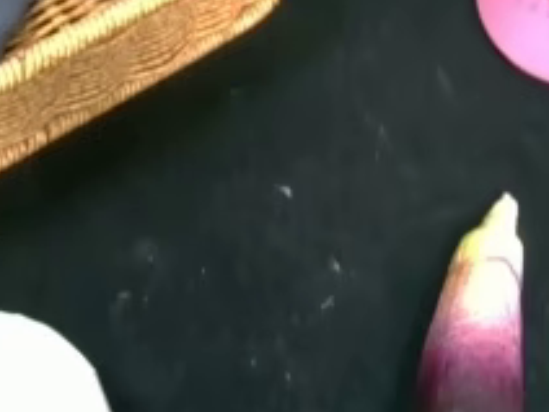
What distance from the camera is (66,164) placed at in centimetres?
32.9

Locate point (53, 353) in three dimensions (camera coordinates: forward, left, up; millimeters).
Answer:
(268, 73, -49)

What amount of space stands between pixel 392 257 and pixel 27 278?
0.145 m

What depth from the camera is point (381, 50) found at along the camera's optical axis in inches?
14.89

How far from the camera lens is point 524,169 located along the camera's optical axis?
1.221ft

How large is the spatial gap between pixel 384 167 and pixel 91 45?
137 millimetres

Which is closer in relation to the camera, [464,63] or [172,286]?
[172,286]

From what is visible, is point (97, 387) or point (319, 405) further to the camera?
point (319, 405)

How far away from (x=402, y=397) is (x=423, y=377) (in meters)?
0.022

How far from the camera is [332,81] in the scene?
368 mm

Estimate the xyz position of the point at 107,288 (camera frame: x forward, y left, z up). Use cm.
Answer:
(31.6, 6.4, -3.2)

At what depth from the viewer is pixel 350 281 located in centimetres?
33.7

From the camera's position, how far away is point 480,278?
0.319m

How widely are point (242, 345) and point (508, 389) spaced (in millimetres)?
98

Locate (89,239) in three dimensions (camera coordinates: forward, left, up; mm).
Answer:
(321, 72, -13)

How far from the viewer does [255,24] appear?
1.205 feet

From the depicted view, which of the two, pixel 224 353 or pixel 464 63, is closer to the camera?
pixel 224 353

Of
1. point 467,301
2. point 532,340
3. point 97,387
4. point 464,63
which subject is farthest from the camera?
point 464,63

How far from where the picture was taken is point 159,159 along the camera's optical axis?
339 mm

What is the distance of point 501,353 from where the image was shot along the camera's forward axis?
0.993ft

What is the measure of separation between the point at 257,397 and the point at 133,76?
13.3cm

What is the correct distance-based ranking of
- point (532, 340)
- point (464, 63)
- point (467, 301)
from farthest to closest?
point (464, 63) > point (532, 340) > point (467, 301)

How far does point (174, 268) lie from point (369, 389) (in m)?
0.089
